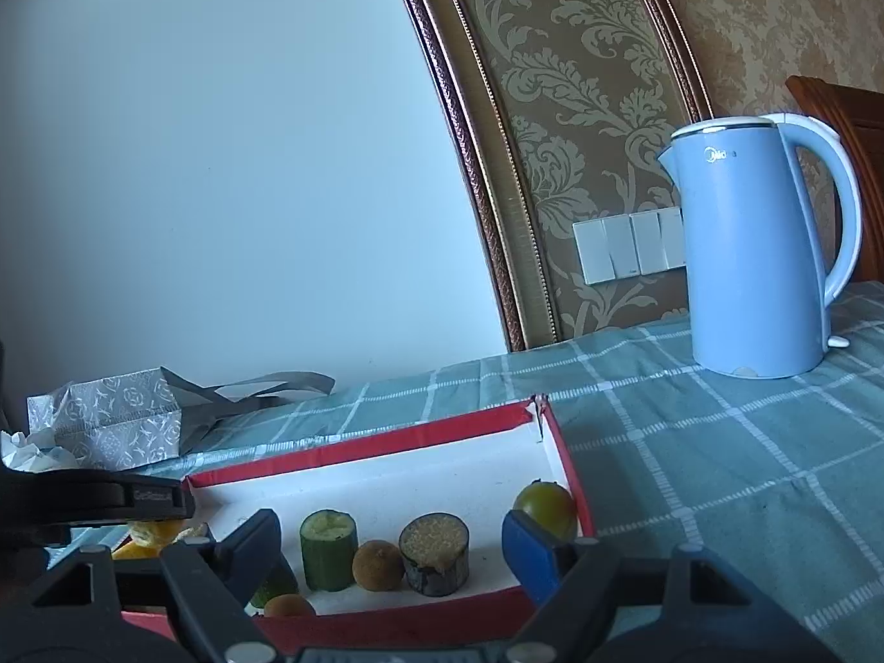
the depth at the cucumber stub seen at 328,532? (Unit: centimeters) Around 26.0 centimeters.
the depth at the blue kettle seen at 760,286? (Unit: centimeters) Around 31.5 centimeters.
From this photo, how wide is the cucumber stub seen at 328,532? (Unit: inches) Around 1.2 inches.
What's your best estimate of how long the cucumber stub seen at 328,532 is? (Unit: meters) Around 0.048 meters.
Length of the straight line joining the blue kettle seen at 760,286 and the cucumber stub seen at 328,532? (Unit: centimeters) Around 39.9 centimeters.
